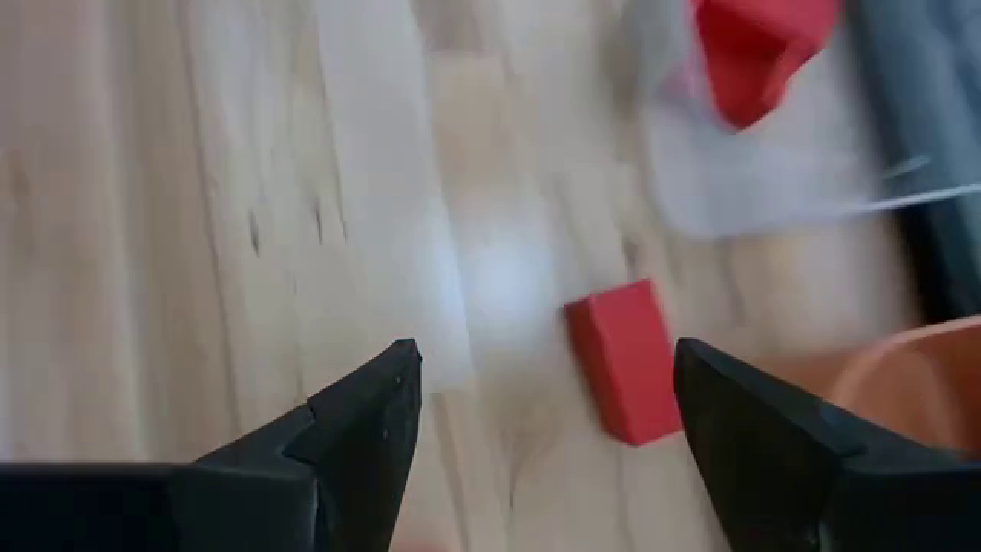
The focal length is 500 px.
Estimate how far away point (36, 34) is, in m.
0.204
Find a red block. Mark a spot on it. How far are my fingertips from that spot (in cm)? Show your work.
Where the fingertips would meet: at (545, 365), depth ≈ 10.9 cm
Red block: at (615, 321), depth ≈ 19.4 cm
Forward = object depth − fingertip depth = 19.4 − 10.9 = 8.5 cm
Right of the fingertips ≈ 3.5 cm
Down from the fingertips ≈ -0.3 cm
Distance = √(forward² + right² + down²) = √(8.5² + 3.5² + (-0.3)²) = 9.2 cm
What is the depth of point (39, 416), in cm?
18.4
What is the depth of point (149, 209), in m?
0.201
